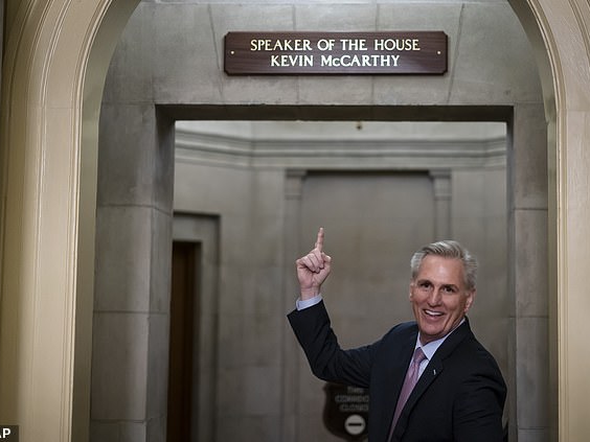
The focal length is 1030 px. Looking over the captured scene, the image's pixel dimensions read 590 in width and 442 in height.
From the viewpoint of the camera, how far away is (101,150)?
590cm

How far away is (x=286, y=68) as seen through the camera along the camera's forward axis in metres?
5.83

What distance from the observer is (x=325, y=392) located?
9.47m

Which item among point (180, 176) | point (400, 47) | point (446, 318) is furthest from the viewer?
point (180, 176)

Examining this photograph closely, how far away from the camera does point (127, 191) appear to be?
5913 mm

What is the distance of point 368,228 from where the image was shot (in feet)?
32.3

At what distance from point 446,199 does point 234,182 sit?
200 cm

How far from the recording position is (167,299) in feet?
20.8

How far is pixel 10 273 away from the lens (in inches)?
155

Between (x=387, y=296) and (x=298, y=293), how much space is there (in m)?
0.85

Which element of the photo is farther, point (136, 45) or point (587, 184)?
point (136, 45)

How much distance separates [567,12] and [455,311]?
4.22ft

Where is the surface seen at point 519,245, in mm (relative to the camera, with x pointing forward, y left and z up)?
(5721, -1251, -134)

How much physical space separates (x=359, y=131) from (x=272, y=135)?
2.71ft

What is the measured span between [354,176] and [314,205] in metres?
0.48

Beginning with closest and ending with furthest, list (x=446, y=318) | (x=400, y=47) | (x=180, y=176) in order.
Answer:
(x=446, y=318) → (x=400, y=47) → (x=180, y=176)

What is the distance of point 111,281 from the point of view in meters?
5.85

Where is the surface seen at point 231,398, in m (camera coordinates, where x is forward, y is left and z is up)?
(9.53, 0.59, -1.65)

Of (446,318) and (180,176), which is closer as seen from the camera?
(446,318)

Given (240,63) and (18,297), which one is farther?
(240,63)

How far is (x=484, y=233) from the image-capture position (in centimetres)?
954

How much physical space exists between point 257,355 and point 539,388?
4.31 meters

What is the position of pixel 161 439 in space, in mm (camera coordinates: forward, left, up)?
(6248, 809, -1326)
